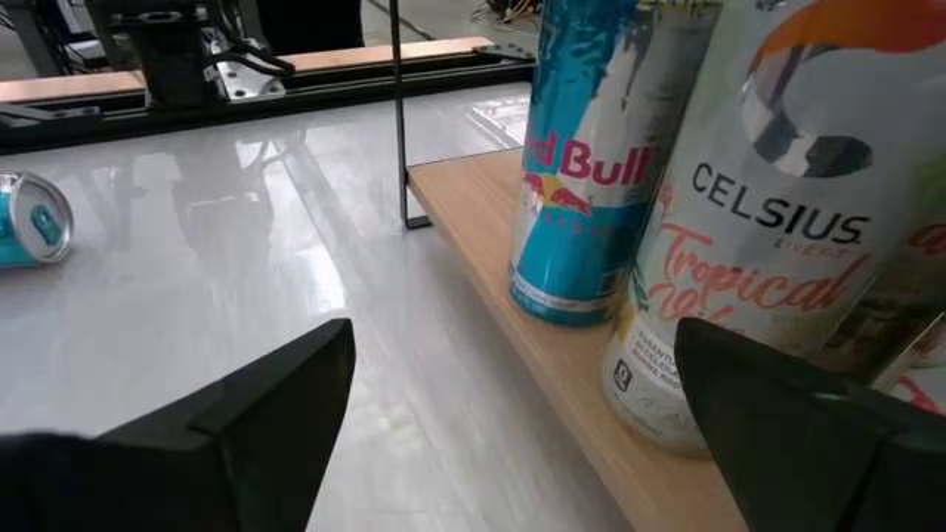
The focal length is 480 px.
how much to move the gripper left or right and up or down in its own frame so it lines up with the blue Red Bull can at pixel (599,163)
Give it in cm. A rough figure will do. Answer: Right: 3 centimeters and up: 3 centimeters.
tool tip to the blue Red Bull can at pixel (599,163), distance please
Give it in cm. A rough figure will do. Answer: 7 centimeters.
